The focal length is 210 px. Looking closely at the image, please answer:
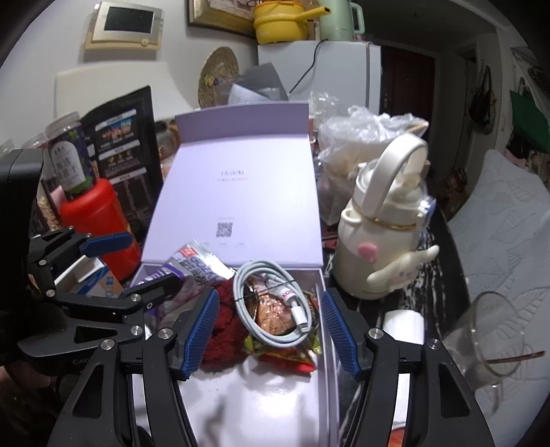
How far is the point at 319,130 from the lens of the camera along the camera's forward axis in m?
0.291

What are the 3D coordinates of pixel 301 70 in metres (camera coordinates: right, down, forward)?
(0.122, -0.652, 0.649)

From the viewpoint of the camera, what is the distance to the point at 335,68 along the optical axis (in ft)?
1.953

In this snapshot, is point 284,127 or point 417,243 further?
point 284,127

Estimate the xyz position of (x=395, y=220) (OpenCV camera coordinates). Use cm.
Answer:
(11.3, -1.3, 16.9)

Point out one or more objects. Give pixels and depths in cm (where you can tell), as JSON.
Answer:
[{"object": "coiled white charging cable", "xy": [271, 303]}, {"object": "black pouch", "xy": [127, 144], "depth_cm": 26.2}, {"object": "clear glass cup", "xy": [491, 340]}, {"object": "red container", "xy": [100, 224], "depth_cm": 22.3}, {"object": "loop handle", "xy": [379, 182], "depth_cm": 15.2}, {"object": "red-and-yellow wrapper", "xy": [288, 356], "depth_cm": 17.2}]

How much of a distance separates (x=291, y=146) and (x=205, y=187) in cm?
14.1

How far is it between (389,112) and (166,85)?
3.424 m

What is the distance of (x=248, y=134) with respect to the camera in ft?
1.044

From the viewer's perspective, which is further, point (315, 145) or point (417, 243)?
point (315, 145)

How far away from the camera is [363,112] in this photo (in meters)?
0.269

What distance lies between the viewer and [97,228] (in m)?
0.220

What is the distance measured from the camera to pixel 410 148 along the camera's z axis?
133 millimetres

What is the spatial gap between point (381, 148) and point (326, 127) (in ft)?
0.284

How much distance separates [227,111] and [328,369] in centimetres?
36.1

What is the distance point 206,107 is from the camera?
46.3 centimetres

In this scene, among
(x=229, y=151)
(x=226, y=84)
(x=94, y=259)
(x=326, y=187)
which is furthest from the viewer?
(x=226, y=84)

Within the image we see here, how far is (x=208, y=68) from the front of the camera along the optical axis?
388 millimetres
